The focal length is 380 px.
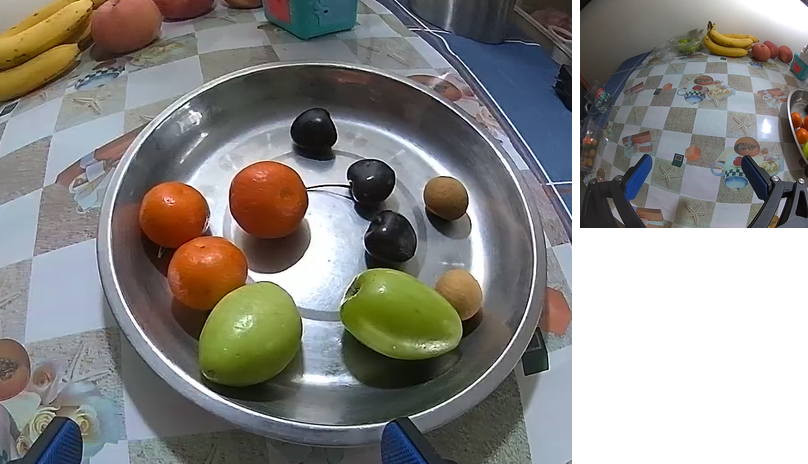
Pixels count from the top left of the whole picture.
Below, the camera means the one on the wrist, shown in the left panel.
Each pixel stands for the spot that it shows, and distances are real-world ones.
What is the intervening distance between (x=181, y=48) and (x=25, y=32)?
0.18 metres

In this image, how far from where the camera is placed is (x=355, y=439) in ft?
0.39

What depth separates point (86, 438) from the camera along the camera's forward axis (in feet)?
0.47

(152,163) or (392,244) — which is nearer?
(392,244)

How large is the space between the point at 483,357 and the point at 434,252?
2.70 inches

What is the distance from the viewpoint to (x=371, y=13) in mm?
368

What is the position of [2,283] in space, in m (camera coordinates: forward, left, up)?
(0.195, 0.187, -0.025)

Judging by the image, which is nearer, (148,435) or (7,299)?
(148,435)

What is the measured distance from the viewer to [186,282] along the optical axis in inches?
6.36

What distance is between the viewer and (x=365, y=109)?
0.801 feet

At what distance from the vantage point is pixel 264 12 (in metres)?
0.37

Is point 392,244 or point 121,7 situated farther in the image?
point 121,7

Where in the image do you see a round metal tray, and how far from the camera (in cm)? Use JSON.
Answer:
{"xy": [530, 239], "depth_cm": 16.6}

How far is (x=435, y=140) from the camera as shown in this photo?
0.736 ft

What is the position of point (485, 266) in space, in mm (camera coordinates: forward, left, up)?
(187, -112, -13)

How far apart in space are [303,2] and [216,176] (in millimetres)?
195

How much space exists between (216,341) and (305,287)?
0.214 feet

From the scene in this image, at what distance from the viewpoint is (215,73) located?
0.960 ft
